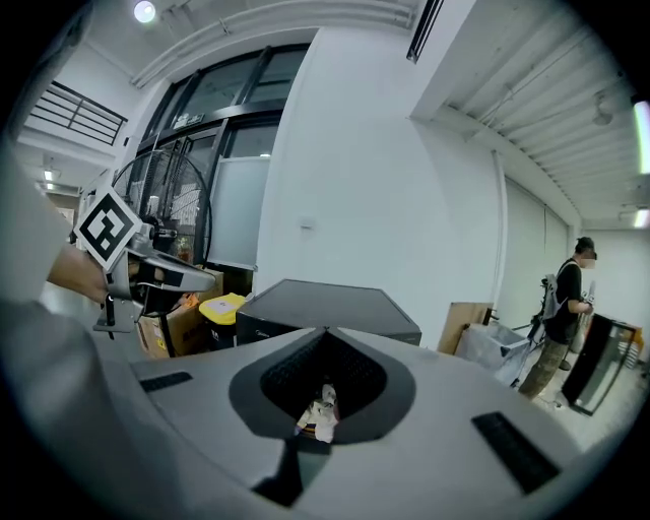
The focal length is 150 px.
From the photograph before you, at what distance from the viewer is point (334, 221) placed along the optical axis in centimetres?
115.0

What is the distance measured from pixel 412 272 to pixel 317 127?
4.804ft

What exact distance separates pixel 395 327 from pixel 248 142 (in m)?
2.327

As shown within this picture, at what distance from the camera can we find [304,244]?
3.840 feet

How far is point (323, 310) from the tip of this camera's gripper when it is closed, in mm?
453

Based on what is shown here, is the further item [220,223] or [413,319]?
[220,223]

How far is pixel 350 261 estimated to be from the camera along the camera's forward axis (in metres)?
1.159

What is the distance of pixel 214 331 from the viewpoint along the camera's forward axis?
902 mm

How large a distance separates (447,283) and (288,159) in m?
1.714

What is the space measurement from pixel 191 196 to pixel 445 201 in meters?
2.830

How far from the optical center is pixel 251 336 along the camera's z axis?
16.56 inches

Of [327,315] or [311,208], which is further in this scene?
[311,208]

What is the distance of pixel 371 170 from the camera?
111.4 cm

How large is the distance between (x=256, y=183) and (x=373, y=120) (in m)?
1.326

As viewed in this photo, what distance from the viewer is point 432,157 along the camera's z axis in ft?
3.536

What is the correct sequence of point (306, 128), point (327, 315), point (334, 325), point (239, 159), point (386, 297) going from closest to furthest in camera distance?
point (334, 325), point (327, 315), point (386, 297), point (306, 128), point (239, 159)

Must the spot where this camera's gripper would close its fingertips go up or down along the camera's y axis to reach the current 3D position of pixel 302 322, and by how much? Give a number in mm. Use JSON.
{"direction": "down", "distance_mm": 155}

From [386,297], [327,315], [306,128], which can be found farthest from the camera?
[306,128]

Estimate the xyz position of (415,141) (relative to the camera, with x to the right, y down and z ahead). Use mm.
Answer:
(789, -981, 1077)

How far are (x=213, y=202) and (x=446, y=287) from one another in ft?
8.534

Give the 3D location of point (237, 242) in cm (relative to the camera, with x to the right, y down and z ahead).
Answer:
(-99.1, -11.1, 156.1)

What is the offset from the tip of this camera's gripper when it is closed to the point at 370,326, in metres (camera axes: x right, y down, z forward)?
(0.141, 0.176, 0.331)

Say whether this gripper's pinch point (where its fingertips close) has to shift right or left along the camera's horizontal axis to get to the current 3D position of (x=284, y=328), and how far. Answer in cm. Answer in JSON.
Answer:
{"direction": "left", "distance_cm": 11.2}

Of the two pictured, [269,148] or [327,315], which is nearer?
[327,315]

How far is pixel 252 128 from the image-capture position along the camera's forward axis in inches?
61.91

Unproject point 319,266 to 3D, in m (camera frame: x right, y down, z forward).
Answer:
(-0.057, 0.110, 1.173)

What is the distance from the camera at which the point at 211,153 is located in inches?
57.16
